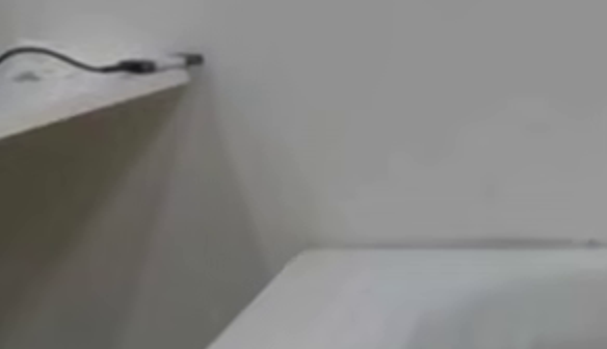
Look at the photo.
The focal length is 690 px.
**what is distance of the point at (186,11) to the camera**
77.4 centimetres.

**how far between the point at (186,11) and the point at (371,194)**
27.2 centimetres.

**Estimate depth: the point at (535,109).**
65.4 centimetres.

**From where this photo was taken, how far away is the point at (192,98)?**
79.8 centimetres.

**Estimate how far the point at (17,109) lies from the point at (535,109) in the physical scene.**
45.1 centimetres.

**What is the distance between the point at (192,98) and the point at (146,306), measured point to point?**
27.8 centimetres.

